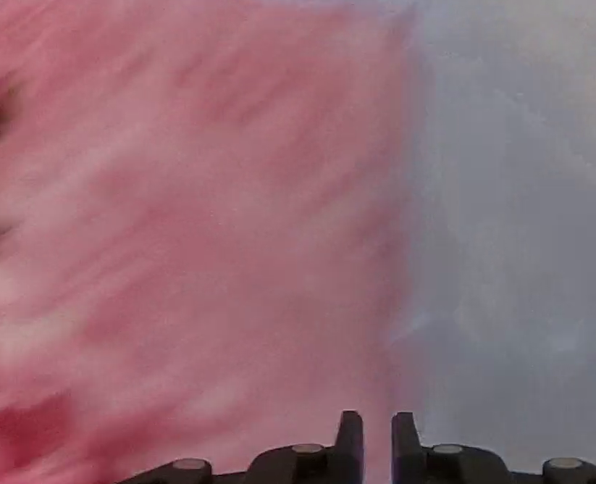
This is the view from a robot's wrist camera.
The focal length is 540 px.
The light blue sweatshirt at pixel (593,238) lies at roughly 23.0cm from the camera.
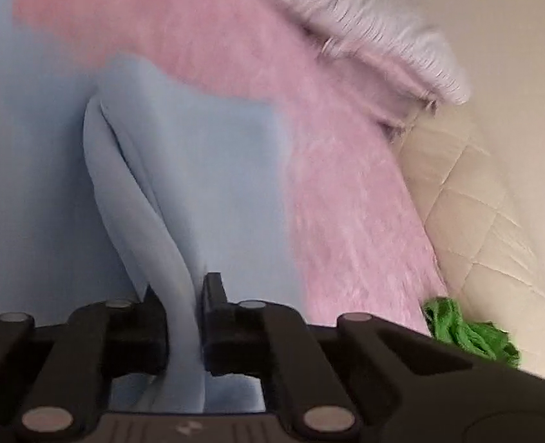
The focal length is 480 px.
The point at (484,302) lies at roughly 104.7cm from the camera.
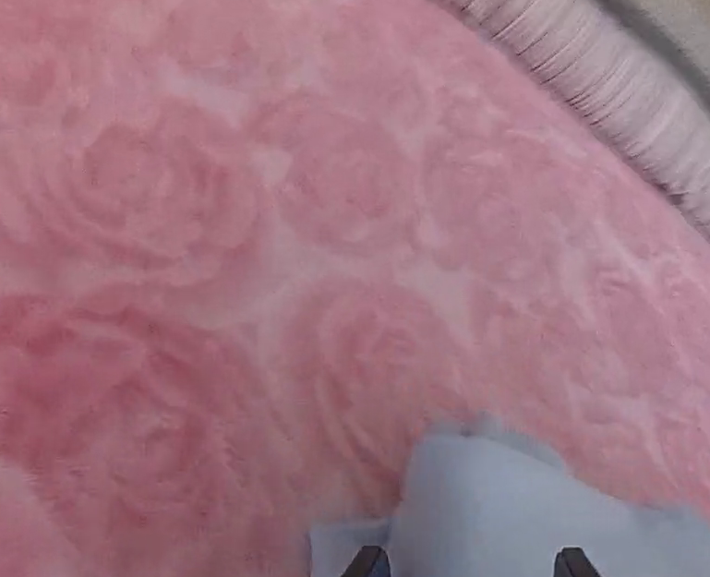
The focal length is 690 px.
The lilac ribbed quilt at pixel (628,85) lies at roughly 66.0cm from the camera.
